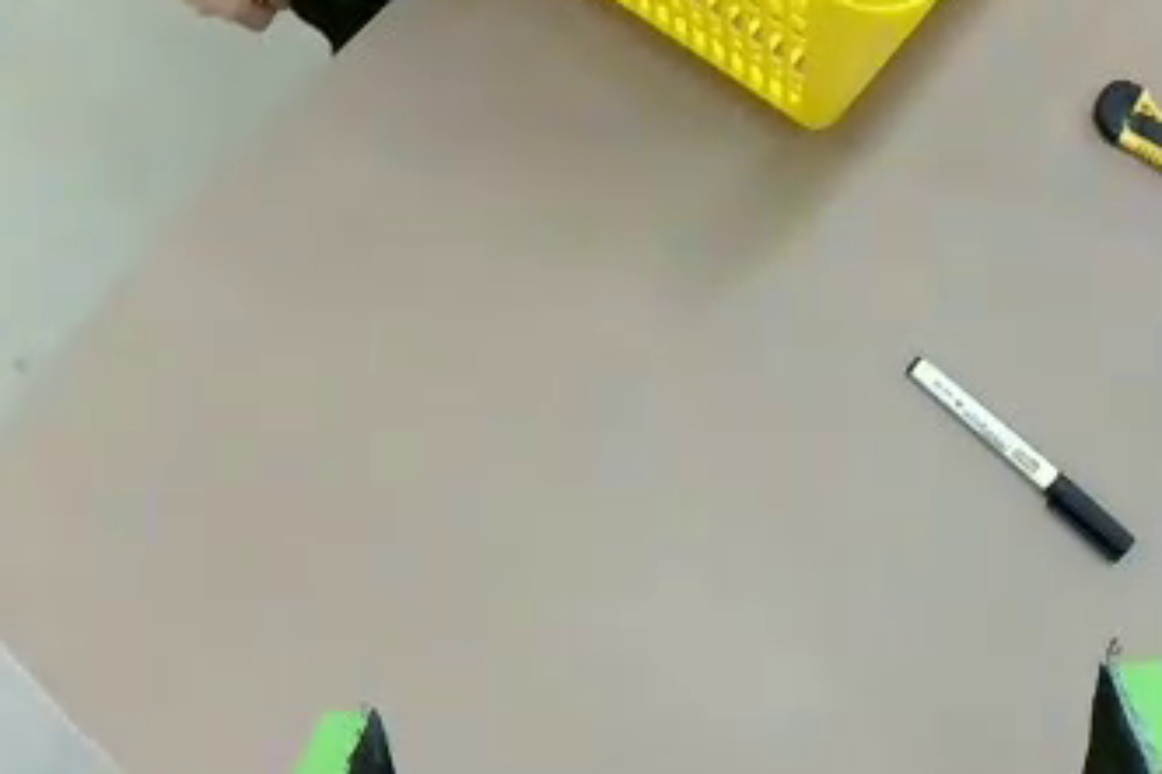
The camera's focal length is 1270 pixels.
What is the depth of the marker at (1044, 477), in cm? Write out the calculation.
Physical span ≈ 13.7 cm
Edges: (917, 361), (1126, 552)
Span in pixels = √((1126 - 917)² + (552 - 361)²) = 283 px
Depth = focal length · physical span / span in pixels = 1270 · 13.7 / 283 = 61.5 cm
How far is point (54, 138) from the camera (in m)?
1.62
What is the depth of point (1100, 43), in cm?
65.9
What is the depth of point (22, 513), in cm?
58.0
